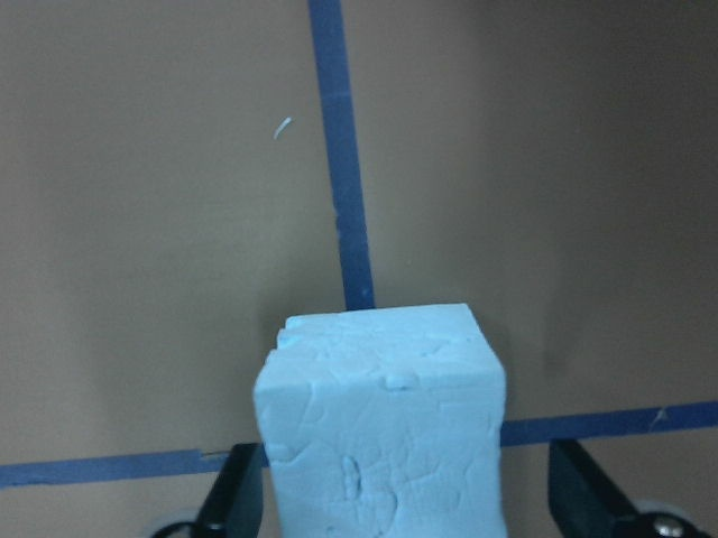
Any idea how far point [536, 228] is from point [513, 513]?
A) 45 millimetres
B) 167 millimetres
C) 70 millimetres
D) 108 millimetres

D

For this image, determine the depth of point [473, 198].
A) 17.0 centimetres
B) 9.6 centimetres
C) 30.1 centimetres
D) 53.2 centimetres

A

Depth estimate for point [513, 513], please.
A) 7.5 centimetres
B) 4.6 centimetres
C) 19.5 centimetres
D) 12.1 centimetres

C

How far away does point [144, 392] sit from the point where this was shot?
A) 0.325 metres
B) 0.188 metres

B

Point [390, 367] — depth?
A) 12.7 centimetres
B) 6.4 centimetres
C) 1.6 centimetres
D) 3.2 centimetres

A

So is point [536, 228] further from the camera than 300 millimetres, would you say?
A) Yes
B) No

B

